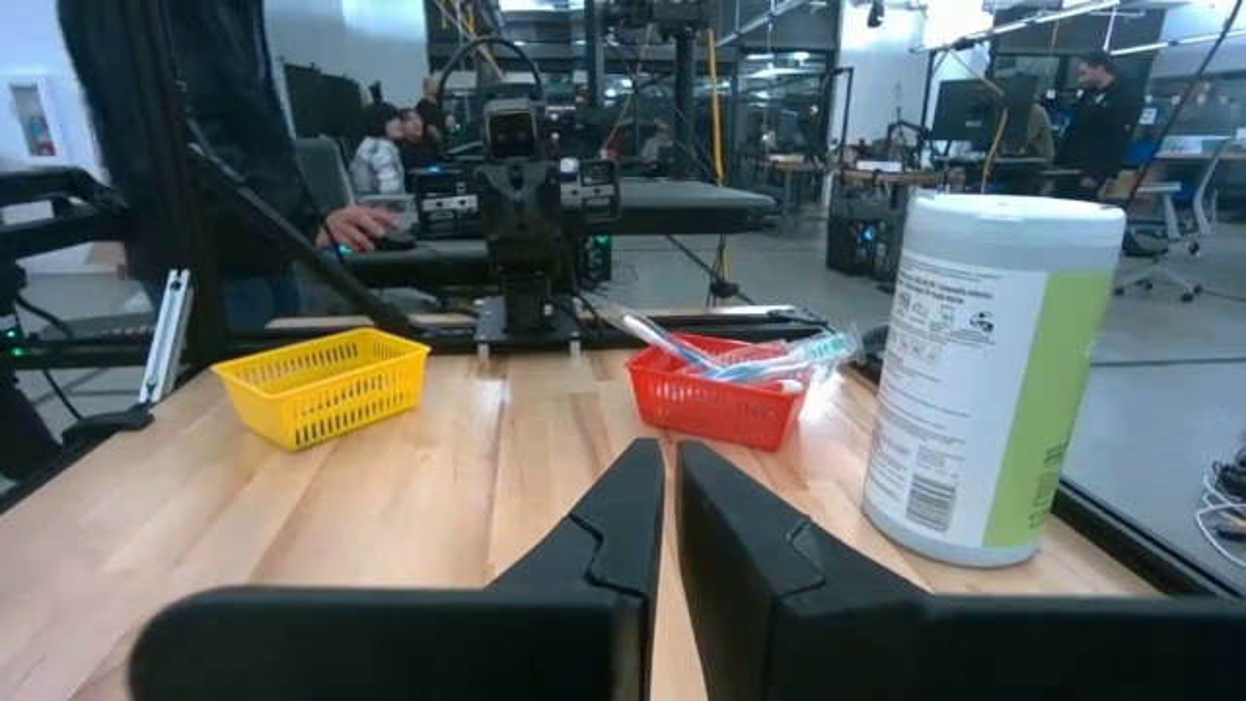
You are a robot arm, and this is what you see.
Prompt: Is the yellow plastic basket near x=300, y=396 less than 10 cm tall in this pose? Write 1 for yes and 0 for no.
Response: 1

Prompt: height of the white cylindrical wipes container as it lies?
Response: Around 21.2 cm.

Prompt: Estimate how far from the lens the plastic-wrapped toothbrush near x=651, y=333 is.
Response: Around 60.0 cm.

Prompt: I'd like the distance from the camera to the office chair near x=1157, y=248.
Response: Around 477.3 cm.

